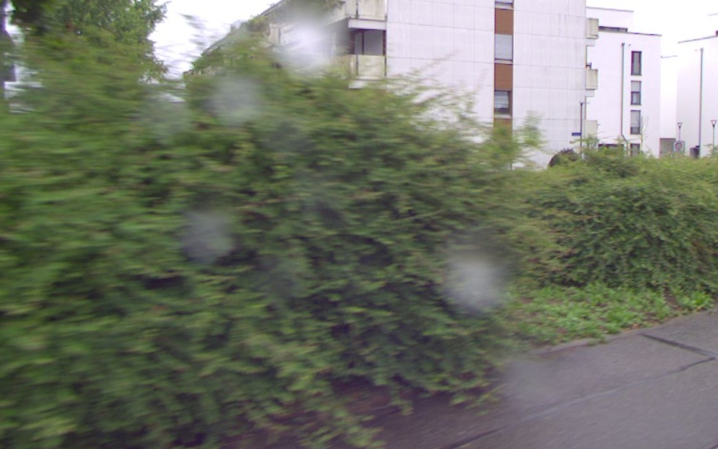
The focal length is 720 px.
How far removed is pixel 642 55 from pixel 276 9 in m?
42.1

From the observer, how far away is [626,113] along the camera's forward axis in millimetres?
71518

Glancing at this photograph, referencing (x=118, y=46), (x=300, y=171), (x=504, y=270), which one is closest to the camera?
(x=300, y=171)

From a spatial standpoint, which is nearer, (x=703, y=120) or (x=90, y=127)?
(x=90, y=127)

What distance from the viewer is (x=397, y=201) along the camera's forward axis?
12.8 ft

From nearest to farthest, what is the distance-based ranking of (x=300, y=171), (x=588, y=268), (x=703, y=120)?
(x=300, y=171)
(x=588, y=268)
(x=703, y=120)

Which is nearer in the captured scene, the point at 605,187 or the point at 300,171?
the point at 300,171

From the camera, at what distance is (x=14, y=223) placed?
2.94 meters

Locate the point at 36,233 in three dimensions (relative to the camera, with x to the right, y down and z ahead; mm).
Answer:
(-1272, 26, 2927)

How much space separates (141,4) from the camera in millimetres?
56935

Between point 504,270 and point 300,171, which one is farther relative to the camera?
point 504,270

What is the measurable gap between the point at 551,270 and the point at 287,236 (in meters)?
4.42

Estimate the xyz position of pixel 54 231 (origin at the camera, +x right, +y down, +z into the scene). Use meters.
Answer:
(-1.22, 0.02, 2.99)

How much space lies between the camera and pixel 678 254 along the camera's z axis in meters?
7.07

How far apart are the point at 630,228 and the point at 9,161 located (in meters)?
5.85

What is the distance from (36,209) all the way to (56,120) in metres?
0.66

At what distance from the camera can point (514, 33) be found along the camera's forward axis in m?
36.3

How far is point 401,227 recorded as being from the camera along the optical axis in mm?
4060

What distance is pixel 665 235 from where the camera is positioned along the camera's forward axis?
7.09 m

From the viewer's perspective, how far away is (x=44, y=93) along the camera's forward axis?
3449 mm

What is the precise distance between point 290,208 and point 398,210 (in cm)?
62

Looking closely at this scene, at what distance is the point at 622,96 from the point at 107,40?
48599 millimetres

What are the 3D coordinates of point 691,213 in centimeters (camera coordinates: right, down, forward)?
(339, -11, 726)
